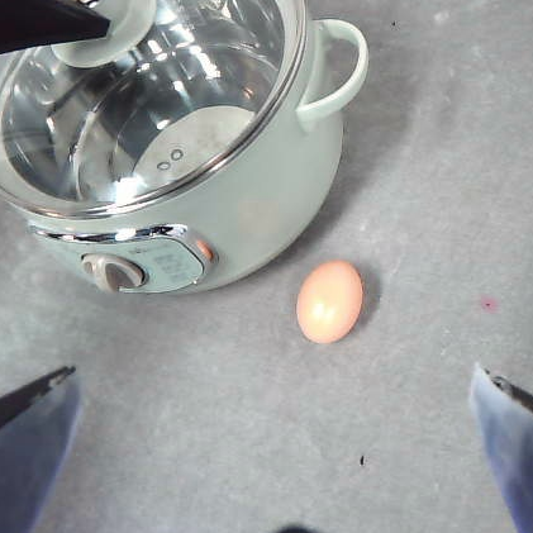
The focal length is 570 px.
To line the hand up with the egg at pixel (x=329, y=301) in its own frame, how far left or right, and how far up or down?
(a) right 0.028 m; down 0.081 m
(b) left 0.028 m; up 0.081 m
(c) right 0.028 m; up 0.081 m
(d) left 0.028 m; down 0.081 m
a
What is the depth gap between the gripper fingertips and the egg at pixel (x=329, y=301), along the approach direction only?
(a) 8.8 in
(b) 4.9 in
a
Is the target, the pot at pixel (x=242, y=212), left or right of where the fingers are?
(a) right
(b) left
b
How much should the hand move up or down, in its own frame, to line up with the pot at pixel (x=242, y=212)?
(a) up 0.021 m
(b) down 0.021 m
b
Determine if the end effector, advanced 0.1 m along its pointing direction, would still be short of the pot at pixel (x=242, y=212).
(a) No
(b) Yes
b
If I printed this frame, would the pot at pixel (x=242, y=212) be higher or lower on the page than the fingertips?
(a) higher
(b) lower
a
